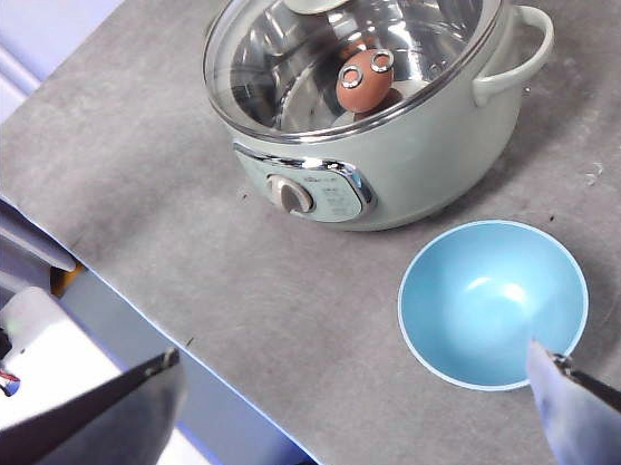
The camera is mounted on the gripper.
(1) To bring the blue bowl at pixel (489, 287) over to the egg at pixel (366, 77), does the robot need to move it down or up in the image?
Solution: Up.
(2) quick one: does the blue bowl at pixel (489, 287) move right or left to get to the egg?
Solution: Left.
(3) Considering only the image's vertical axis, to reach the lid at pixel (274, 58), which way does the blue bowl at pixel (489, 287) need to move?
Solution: Up.
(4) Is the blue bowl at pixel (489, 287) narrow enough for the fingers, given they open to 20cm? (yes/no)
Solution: Yes.
